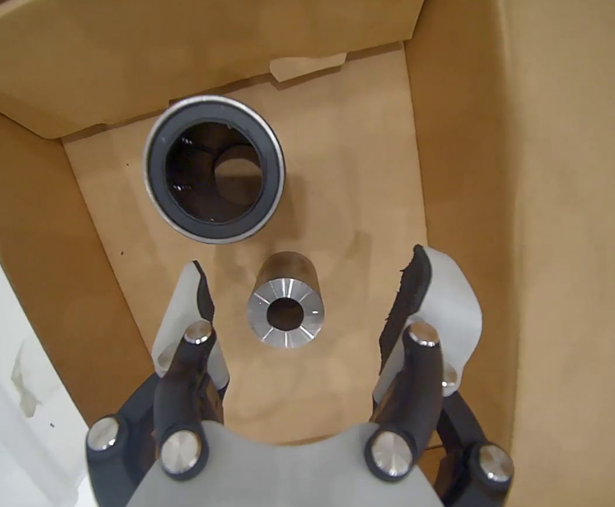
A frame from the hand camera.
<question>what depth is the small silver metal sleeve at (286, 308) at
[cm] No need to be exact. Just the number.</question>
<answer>13</answer>
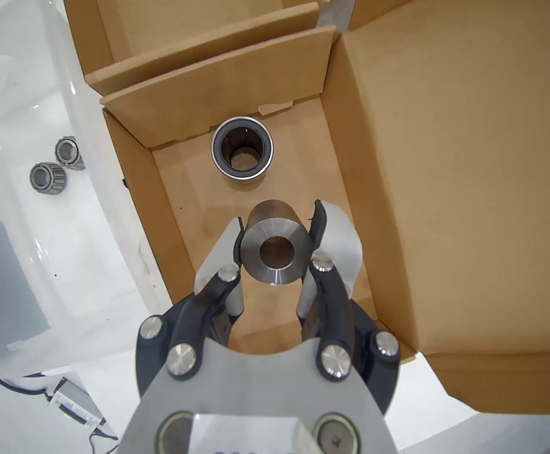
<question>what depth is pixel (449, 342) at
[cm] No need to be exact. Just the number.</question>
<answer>18</answer>
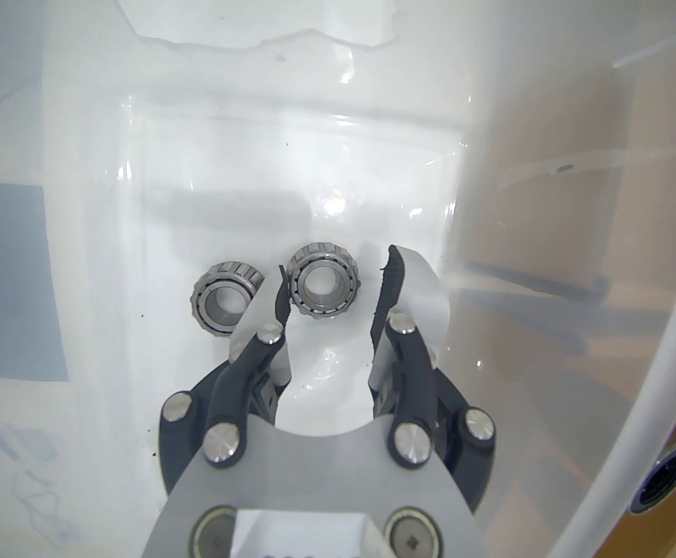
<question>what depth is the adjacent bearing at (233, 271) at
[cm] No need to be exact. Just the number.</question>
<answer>12</answer>
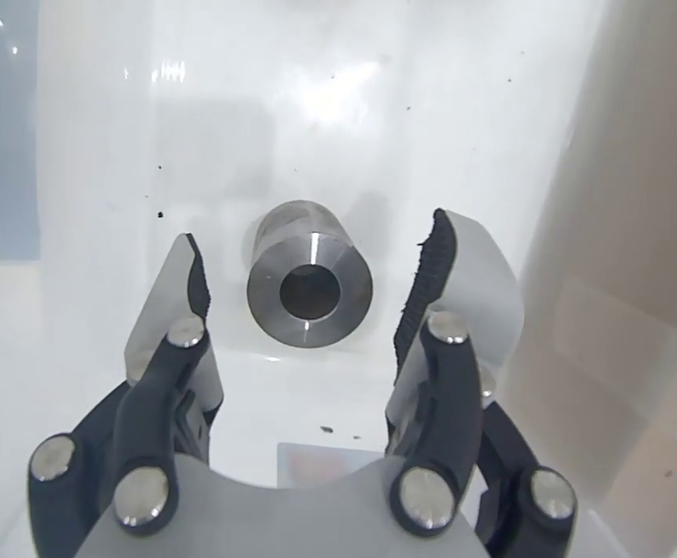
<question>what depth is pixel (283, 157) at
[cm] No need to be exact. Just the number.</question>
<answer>14</answer>
